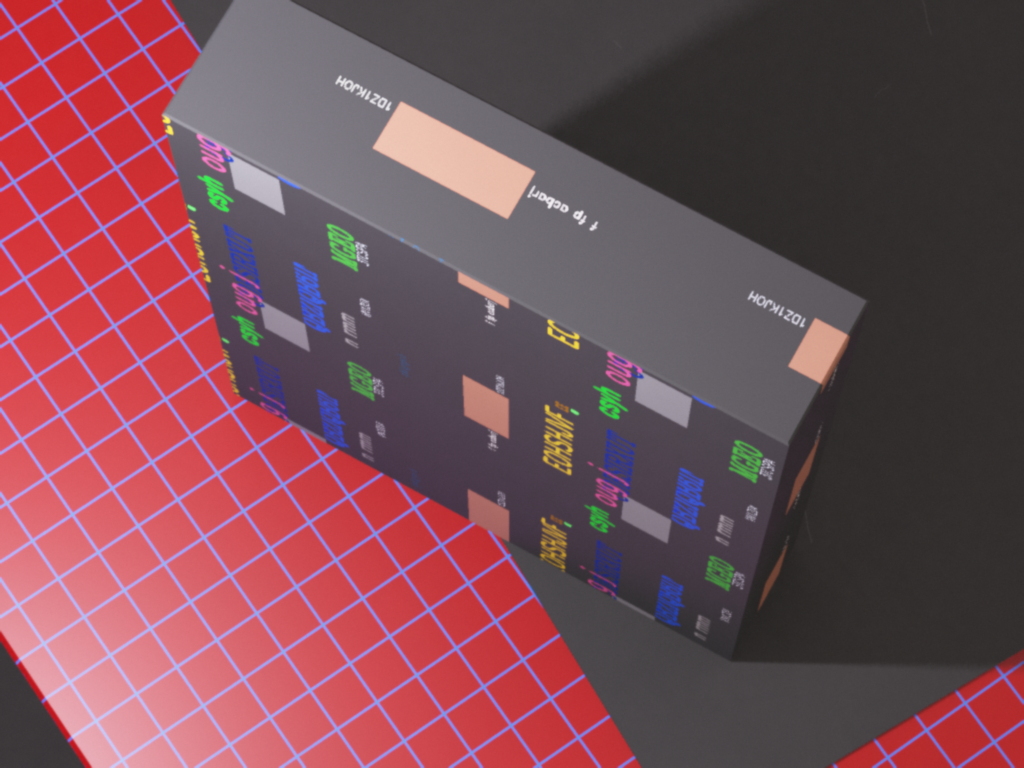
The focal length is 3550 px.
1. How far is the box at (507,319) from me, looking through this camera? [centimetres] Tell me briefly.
Roughly 109 centimetres.
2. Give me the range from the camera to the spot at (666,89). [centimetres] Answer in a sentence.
That's 140 centimetres.
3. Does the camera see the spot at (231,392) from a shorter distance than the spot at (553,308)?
No
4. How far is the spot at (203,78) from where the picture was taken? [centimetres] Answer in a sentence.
I'd say 109 centimetres.
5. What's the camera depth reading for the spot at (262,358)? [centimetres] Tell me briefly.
Roughly 129 centimetres from the viewpoint.
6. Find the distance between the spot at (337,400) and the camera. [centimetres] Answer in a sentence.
The spot at (337,400) sits about 129 centimetres away.
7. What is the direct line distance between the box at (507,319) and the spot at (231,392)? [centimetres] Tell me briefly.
approx 30 centimetres
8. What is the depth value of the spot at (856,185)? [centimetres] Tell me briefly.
Close to 139 centimetres.
